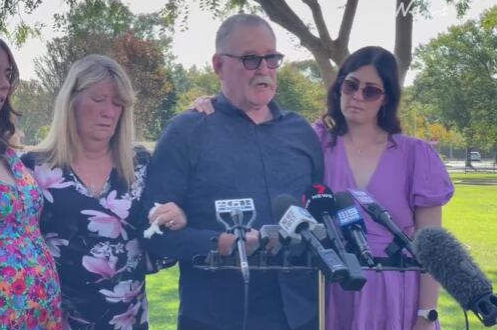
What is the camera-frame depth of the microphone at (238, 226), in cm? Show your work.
Edge pixels: (235, 198), (244, 282)
Actual size parallel to the image plane ~ 31.7 cm
Size in the image = sqrt((244 - 235)**2 + (282 - 198)**2) = 84 px
Focal length ~ 690 px
Depth = focal length * actual size / size in the image = 690 * 31.7 / 84 = 260.4 cm
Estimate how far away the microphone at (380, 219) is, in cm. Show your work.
Edge pixels: (348, 190), (414, 255)
Actual size parallel to the image plane ~ 37.0 cm
Size in the image = sqrt((414 - 348)**2 + (255 - 190)**2) = 93 px
Depth = focal length * actual size / size in the image = 690 * 37.0 / 93 = 274.5 cm
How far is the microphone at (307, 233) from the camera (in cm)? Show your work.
Edge pixels: (272, 202), (346, 276)
Actual size parallel to the image plane ~ 37.9 cm
Size in the image = sqrt((346 - 272)**2 + (276 - 202)**2) = 105 px
Depth = focal length * actual size / size in the image = 690 * 37.9 / 105 = 249.1 cm
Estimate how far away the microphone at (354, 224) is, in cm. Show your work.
Edge pixels: (340, 191), (368, 266)
Actual size parallel to the image plane ~ 31.0 cm
Size in the image = sqrt((368 - 340)**2 + (266 - 191)**2) = 80 px
Depth = focal length * actual size / size in the image = 690 * 31.0 / 80 = 267.4 cm
